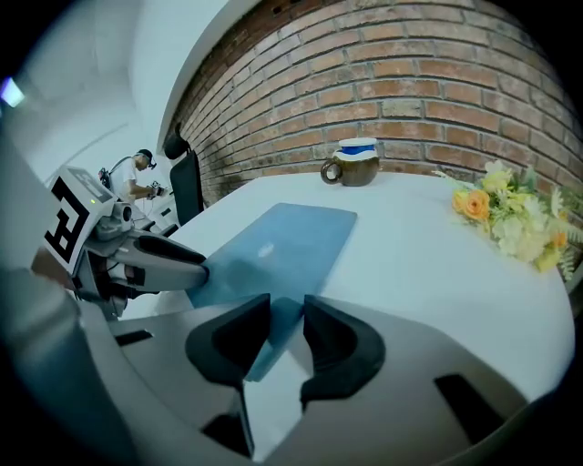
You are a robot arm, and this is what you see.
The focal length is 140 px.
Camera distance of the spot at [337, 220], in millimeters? About 191 mm.
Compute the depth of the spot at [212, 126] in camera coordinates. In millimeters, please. Estimated at 681 mm.
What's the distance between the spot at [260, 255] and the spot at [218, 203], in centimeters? Looks like 35.4 cm.
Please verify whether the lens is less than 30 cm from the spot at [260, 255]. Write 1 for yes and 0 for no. 1
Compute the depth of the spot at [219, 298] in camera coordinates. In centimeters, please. About 13.3 cm.
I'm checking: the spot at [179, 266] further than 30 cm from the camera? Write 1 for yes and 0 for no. 0
